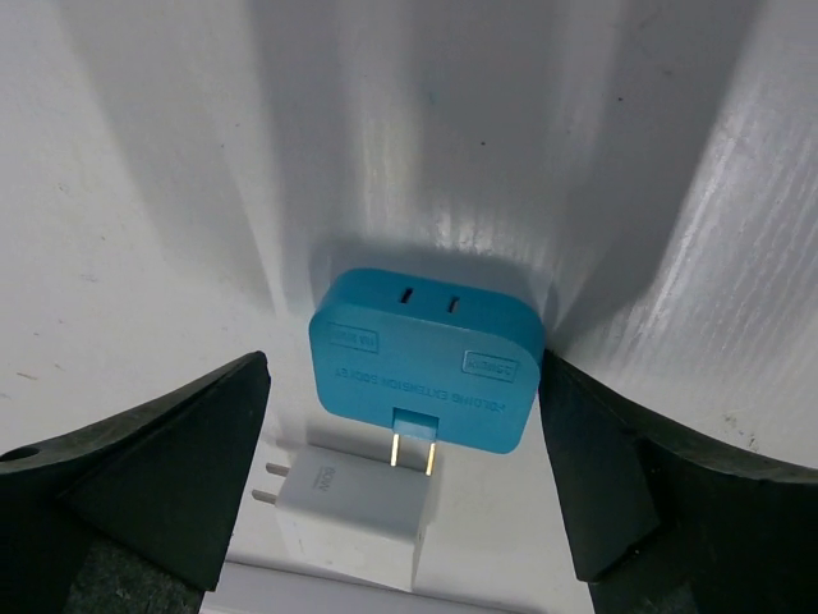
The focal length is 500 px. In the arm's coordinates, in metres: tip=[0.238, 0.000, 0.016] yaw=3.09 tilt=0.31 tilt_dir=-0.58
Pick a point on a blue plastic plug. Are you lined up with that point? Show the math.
Blue plastic plug: at (424, 358)
Where the gripper would land: (401, 366)
Offset right in the image ~ 0.008 m
Offset up in the image ~ 0.011 m
Image right, in the arm's axes = (cos(yaw), sin(yaw)) = (cos(3.09), sin(3.09)) = (-0.999, 0.052)
Image up, in the arm's axes = (-sin(yaw), cos(yaw)) = (-0.052, -0.999)
Move = offset right * image right + offset up * image up = 0.008 * (-0.999, 0.052) + 0.011 * (-0.052, -0.999) = (-0.009, -0.011) m
Goal = tip + move = (0.238, 0.000) + (-0.009, -0.011) = (0.229, -0.011) m
Distance to move = sqrt((-0.009)**2 + (-0.011)**2) = 0.014 m
Lined up (within 0.02 m)? 0.014 < 0.02, so yes
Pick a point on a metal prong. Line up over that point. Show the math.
Metal prong: at (260, 495)
Where the gripper would land: (401, 366)
Offset right in the image ~ -0.081 m
Offset up in the image ~ -0.127 m
Image right, in the arm's axes = (cos(yaw), sin(yaw)) = (cos(3.09), sin(3.09)) = (-0.999, 0.052)
Image up, in the arm's axes = (-sin(yaw), cos(yaw)) = (-0.052, -0.999)
Move = offset right * image right + offset up * image up = -0.081 * (-0.999, 0.052) + (-0.127) * (-0.052, -0.999) = (0.088, 0.123) m
Goal = tip + move = (0.238, 0.000) + (0.088, 0.123) = (0.326, 0.123) m
Distance to move = sqrt(0.088**2 + 0.123**2) = 0.151 m
Lined up before the move (within 0.02 m)? 0.151 >= 0.02, so no
